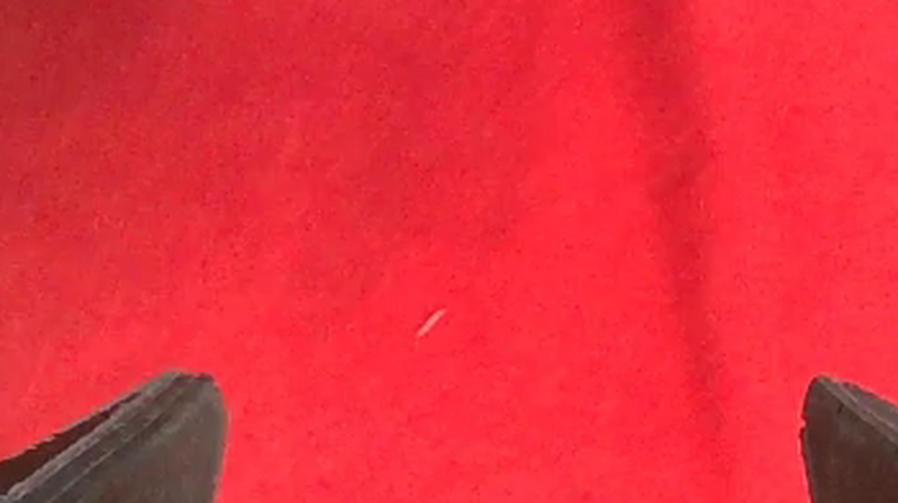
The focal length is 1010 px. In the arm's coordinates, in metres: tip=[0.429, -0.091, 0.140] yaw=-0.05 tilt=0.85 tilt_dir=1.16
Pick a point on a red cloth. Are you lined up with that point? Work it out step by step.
Red cloth: at (511, 62)
Going straight down, the gripper lands at: (341, 303)
Gap right in the image ≈ 0.045 m
Gap up in the image ≈ 0.062 m
Image right, in the arm's axes = (cos(yaw), sin(yaw)) = (cos(-0.05), sin(-0.05)) = (0.999, -0.050)
Image up, in the arm's axes = (-sin(yaw), cos(yaw)) = (0.050, 0.999)
Move = gap right · image right + gap up · image up = 0.045 · (0.999, -0.050) + 0.062 · (0.050, 0.999) = (0.048, 0.060) m
Target = tip + move = (0.429, -0.091) + (0.048, 0.060) = (0.477, -0.031) m
Distance to move = √(0.048² + 0.060²) = 0.077 m
Lined up (within 0.02 m)? 0.077 ≥ 0.02, so no
